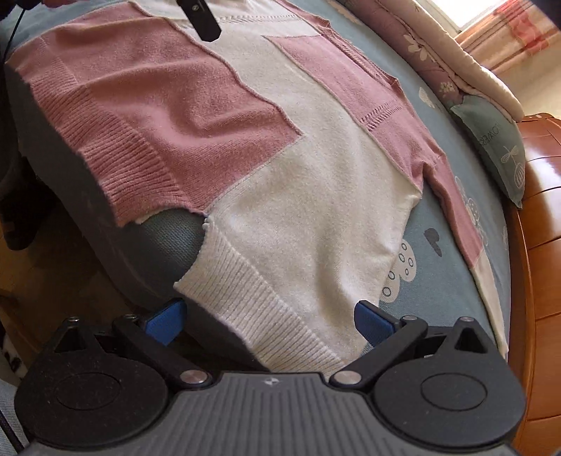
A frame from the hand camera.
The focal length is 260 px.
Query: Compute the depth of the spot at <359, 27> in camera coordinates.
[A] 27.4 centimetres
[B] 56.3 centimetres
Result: B
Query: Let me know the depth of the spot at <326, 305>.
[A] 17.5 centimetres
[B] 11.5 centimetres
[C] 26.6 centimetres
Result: A
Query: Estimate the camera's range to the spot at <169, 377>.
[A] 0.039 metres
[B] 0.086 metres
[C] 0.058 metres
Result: C
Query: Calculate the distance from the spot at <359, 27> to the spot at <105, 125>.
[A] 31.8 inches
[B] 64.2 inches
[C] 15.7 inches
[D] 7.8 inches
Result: A
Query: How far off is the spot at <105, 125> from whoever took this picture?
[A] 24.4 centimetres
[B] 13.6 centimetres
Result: B
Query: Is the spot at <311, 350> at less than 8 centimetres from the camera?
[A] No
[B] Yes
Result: A
